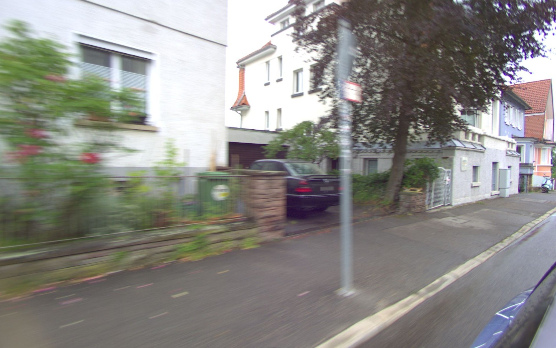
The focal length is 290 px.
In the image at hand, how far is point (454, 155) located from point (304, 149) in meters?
5.48

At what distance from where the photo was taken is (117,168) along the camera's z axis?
20.1 feet

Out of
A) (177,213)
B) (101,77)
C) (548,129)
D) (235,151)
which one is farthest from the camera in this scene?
(548,129)

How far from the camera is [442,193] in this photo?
994 centimetres

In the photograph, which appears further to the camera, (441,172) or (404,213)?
(441,172)

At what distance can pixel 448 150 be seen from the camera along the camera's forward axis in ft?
35.1

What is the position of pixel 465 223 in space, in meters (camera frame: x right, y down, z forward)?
(4.93, 1.30, 7.42)

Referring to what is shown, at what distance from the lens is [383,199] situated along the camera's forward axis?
898 cm

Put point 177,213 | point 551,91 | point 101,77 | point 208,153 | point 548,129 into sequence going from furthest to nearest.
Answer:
point 548,129, point 551,91, point 208,153, point 177,213, point 101,77

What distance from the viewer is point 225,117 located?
780 cm

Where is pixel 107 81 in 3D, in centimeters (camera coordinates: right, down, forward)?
(-188, -96, 323)

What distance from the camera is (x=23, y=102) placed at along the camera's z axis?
11.7 feet

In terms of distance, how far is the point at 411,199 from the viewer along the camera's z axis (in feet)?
27.3

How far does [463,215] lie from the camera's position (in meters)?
8.42

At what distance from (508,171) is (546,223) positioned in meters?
7.19

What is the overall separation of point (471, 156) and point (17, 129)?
13552 millimetres

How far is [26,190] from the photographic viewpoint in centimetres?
310

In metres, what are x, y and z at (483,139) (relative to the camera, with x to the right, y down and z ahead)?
(9.42, -1.36, 12.94)

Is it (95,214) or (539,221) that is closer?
(95,214)

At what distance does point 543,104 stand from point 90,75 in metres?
44.1

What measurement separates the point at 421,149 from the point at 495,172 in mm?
5365

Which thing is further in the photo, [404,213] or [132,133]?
[404,213]

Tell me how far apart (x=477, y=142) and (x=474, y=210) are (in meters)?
4.47
